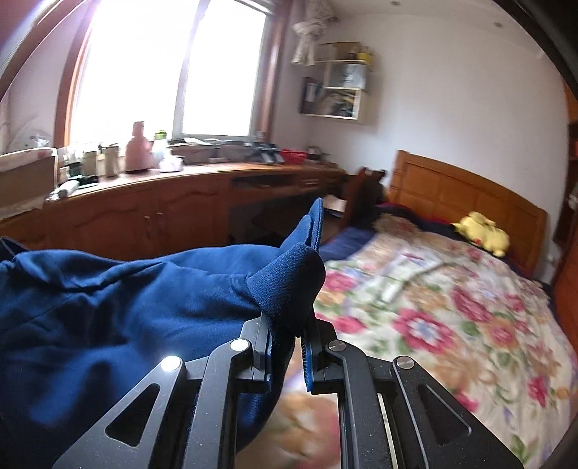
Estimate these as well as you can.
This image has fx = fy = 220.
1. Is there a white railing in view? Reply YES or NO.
NO.
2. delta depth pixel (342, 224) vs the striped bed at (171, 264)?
Not in frame.
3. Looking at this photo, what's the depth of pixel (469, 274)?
806 millimeters.
